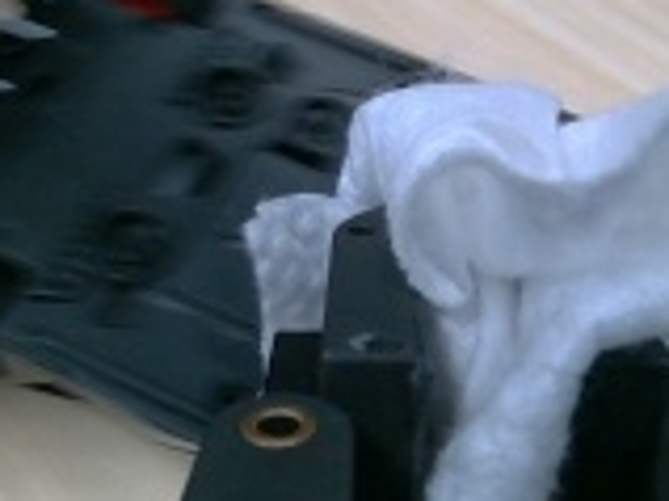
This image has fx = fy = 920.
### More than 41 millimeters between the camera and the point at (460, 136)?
Yes

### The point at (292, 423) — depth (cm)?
7.1 centimeters

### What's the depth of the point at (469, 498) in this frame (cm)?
7.7 centimeters

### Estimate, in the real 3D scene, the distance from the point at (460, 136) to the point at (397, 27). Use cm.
11.9 centimeters

